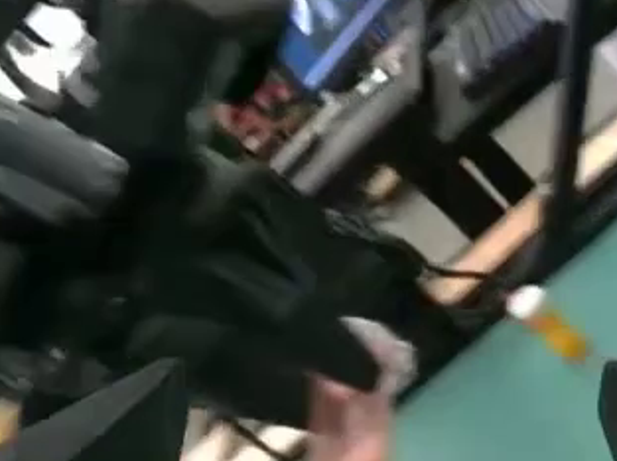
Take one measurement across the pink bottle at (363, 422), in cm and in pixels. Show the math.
Actual size ≈ 2.4 cm
Edges: (313, 415), (391, 427)
Size in pixels = √((391 − 313)² + (427 − 415)²) = 79 px
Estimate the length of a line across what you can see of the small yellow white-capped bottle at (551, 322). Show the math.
Actual size ≈ 7.2 cm
Edges: (514, 292), (589, 353)
Size in pixels = √((589 − 514)² + (353 − 292)²) = 97 px
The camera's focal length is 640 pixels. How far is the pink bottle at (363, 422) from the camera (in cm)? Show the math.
Distance = focal length × actual size / size in pixels = 640 × 2.4 / 79 = 19.4 cm
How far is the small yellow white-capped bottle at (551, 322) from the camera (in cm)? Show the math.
Distance = focal length × actual size / size in pixels = 640 × 7.2 / 97 = 47.5 cm
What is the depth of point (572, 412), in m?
0.441
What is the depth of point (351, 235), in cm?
54.0
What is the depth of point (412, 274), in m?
0.572
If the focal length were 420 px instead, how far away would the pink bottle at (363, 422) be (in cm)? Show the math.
Distance = focal length × actual size / size in pixels = 420 × 2.4 / 79 = 12.8 cm
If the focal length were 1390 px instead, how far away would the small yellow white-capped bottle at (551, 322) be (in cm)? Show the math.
Distance = focal length × actual size / size in pixels = 1390 × 7.2 / 97 = 103.2 cm
